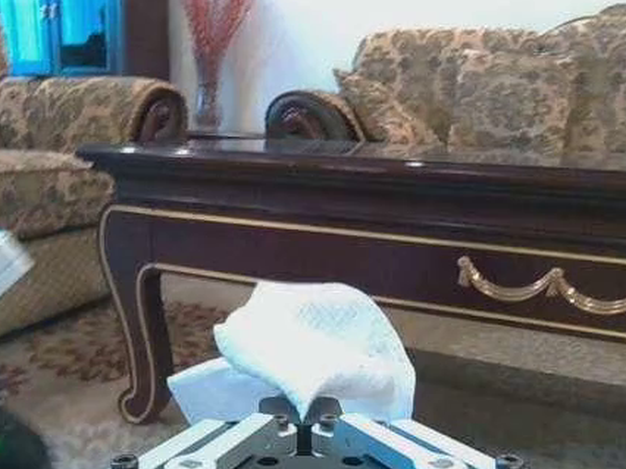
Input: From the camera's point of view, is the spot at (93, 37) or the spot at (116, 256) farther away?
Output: spot at (93, 37)
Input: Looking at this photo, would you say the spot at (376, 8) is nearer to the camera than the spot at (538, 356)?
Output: no
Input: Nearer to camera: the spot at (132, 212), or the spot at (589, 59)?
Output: spot at (132, 212)
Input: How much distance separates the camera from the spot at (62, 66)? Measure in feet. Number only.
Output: 10.2
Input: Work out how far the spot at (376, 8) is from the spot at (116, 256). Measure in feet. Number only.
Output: 7.3
